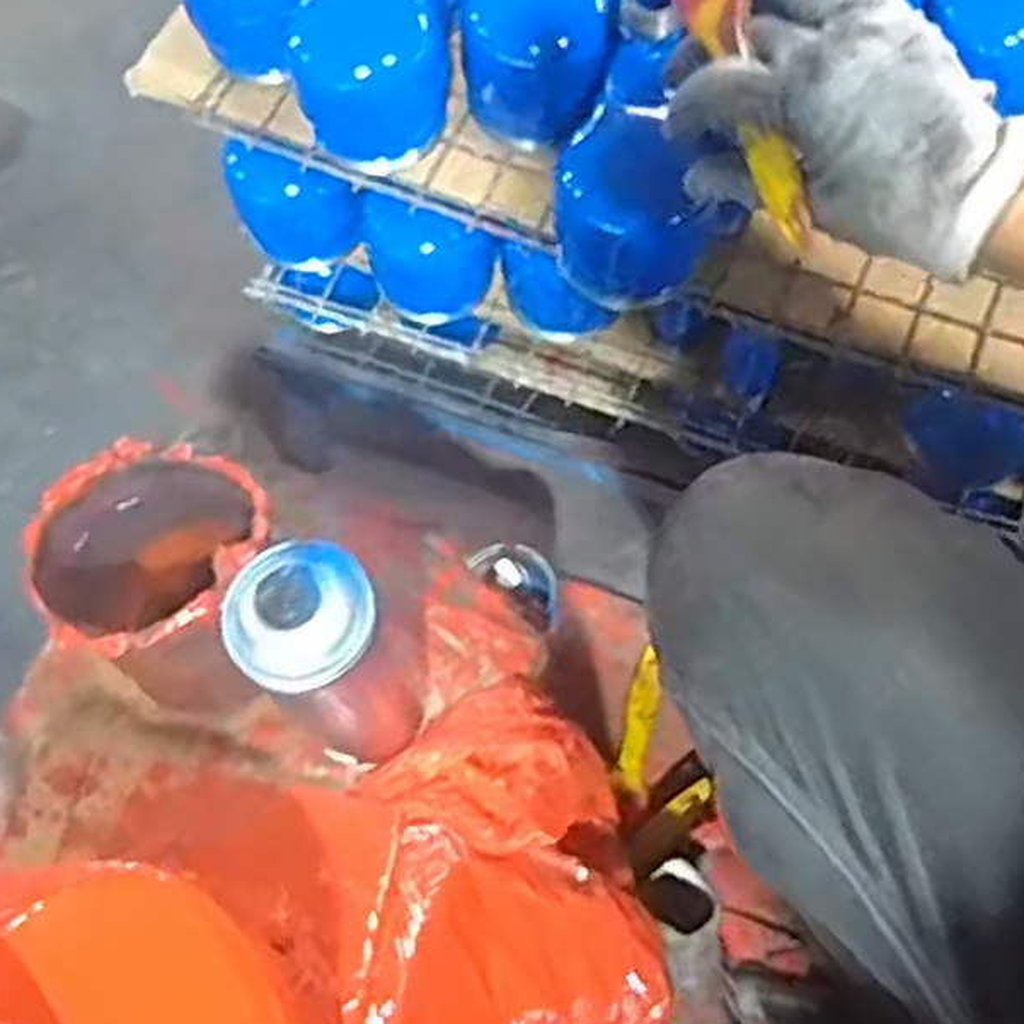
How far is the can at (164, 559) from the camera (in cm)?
58.4
